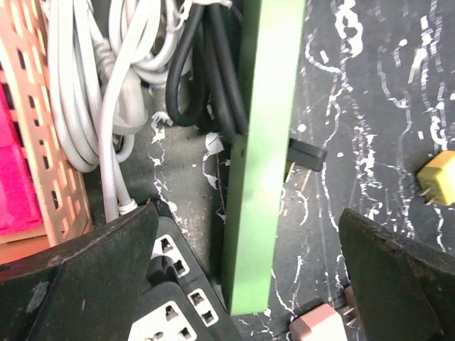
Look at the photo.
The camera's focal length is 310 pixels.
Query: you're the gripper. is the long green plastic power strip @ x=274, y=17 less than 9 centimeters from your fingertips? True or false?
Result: false
